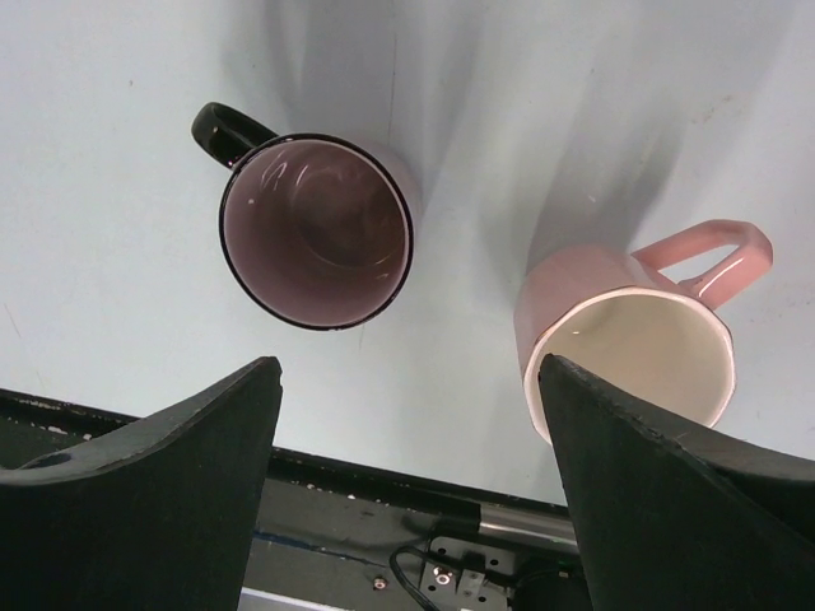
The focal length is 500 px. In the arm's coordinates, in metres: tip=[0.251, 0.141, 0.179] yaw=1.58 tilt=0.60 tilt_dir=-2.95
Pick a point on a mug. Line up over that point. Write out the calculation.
Mug: pixel (321, 209)
Spot straight below the gripper: (447, 256)
Offset right in the image: about -0.075 m
Offset up in the image: about 0.030 m
Image right, in the arm's axes = (cos(yaw), sin(yaw)) = (cos(1.58), sin(1.58)) = (-0.009, 1.000)
Image up, in the arm's axes = (-sin(yaw), cos(yaw)) = (-1.000, -0.009)
Move = offset right * image right + offset up * image up = -0.075 * (-0.009, 1.000) + 0.030 * (-1.000, -0.009) = (-0.029, -0.075) m
Target = tip + move = (0.251, 0.141) + (-0.029, -0.075) = (0.222, 0.066) m
Distance to move = sqrt((-0.029)^2 + (-0.075)^2) = 0.080 m
Already lined up (within 0.02 m)? 0.080 >= 0.02, so no
